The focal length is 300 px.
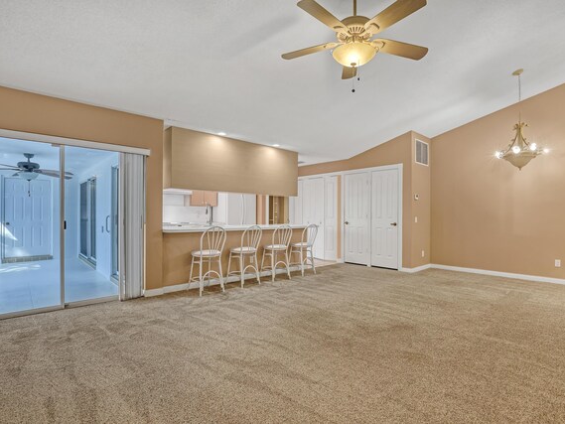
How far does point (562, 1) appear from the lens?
10.9 feet

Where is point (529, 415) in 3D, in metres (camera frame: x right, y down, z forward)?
(1.53, 1.26, 1.87)

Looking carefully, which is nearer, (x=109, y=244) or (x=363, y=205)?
(x=109, y=244)

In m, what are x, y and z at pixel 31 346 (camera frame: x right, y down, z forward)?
(-2.31, 1.23, 2.82)

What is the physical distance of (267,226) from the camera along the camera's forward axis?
5.77 metres

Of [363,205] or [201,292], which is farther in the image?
[363,205]

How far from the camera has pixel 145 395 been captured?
205 centimetres

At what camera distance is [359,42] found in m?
2.48

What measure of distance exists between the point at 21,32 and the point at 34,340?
285 centimetres

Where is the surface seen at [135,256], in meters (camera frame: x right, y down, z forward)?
(-2.13, 0.65, 4.43)

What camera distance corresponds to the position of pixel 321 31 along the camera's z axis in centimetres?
323

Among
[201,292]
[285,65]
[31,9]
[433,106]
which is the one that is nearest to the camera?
[31,9]

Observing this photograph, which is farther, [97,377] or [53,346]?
[53,346]

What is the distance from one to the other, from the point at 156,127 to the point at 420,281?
524cm

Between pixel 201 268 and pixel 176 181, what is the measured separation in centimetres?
159

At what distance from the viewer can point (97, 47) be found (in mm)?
3031

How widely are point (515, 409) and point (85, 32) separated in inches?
177

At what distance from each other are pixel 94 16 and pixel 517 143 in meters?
6.35

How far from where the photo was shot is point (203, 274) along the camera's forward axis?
5.03 meters

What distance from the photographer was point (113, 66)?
10.9 feet

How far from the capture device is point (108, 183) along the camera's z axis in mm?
5180

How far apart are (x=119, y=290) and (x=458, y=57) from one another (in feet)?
18.4

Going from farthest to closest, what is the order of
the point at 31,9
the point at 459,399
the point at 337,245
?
1. the point at 337,245
2. the point at 31,9
3. the point at 459,399
